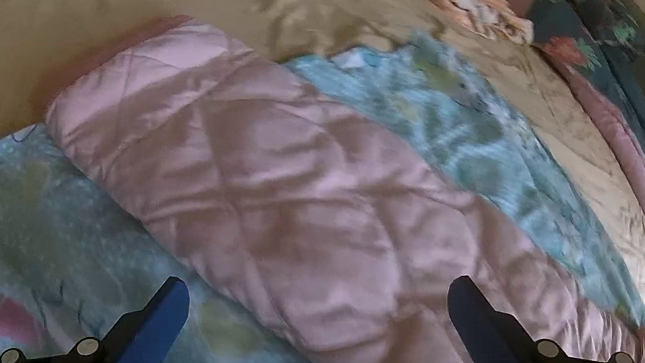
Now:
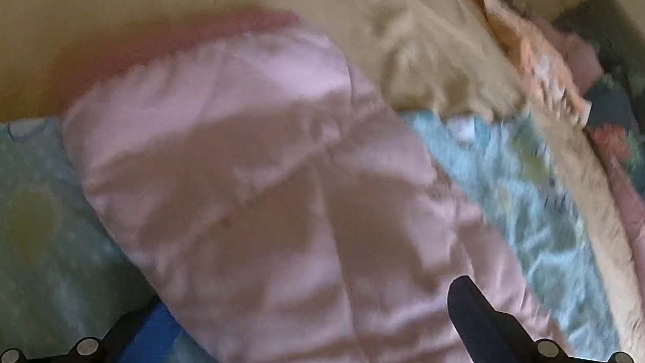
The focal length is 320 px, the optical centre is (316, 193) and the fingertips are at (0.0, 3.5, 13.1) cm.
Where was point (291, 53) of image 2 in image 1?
[177, 42]
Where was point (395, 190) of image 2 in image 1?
[257, 104]
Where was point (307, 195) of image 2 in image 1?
[188, 118]
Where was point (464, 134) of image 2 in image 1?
[350, 63]
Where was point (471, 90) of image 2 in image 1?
[366, 30]
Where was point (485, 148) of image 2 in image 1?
[377, 70]
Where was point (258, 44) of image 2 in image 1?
[153, 43]
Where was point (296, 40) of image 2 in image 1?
[181, 33]
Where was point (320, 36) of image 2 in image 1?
[201, 25]
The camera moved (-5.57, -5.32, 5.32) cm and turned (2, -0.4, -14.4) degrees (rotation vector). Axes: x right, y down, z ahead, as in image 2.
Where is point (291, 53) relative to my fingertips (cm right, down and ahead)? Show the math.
Match in image 1: (177, 42)
Lens distortion: too large to triangulate
Depth by eye ≈ 14.6 cm
Right of the camera ≈ -1.2 cm
Down from the camera ≈ -6.9 cm
Offset = (right, down, depth) - fingertips = (-1.2, -6.9, 14.6) - (0.0, 3.5, 13.1) = (-1.2, -10.4, 1.5) cm
Between the fingers? no
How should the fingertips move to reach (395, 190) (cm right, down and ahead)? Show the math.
Match in image 1: (257, 104)
Lens distortion: small
Without the rotation = (257, 104) rotated by (-2, 0.4, 14.4) degrees = (282, 104)
Shift in x = 282 - 395 = -113 px
Pixels from centre = 282 - 316 = -34 px
Depth = (focal length · move right - pixels from centre · move ahead) / shift = (320 · (-5.57) - (-34) · 5.32) / (-113) = (-1782.4 - (-180.88)) / (-113) = -1601.52 / (-113) = 14.2 cm
Right of the camera = (x - centre x) · depth / focal length = (395 - 316) · 14.2 / 320 = 3.5 cm
Down from the camera = (y - centre y) · depth / focal length = (190 - 193) · 14.2 / 320 = -0.1 cm
Offset = (right, down, depth) - fingertips = (3.5, -0.1, 14.2) - (0.0, 3.5, 13.1) = (3.5, -3.6, 1.1) cm
Between the fingers? no
